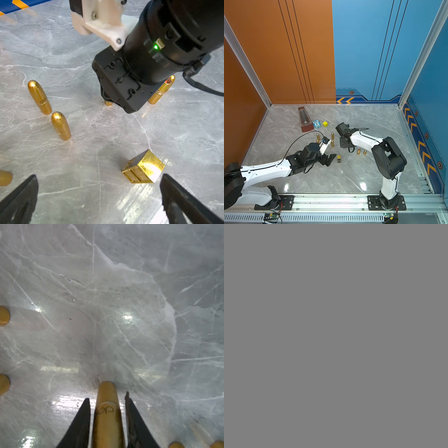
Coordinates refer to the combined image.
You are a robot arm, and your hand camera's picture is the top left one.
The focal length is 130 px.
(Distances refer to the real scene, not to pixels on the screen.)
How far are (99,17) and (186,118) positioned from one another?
23.3 centimetres

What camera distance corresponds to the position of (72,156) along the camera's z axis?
0.197 meters

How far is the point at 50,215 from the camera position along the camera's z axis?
0.160m

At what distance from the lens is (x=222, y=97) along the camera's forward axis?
0.997 ft

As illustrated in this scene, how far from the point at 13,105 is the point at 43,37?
200 mm

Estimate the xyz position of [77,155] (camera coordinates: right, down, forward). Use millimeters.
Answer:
(-57, 66, 198)

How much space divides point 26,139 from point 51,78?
12.9 cm

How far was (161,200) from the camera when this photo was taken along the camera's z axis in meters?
0.192

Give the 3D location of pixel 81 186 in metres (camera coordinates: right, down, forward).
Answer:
(-0.045, 0.101, 0.181)

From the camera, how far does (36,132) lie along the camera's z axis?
20.4 cm

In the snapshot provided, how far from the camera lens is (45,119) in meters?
0.217

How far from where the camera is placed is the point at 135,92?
131mm

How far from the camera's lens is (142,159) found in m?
0.139

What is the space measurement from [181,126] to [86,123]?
0.590 feet

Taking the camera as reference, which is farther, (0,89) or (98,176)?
(0,89)

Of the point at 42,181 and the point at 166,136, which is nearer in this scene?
the point at 42,181

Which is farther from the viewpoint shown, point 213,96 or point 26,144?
point 213,96
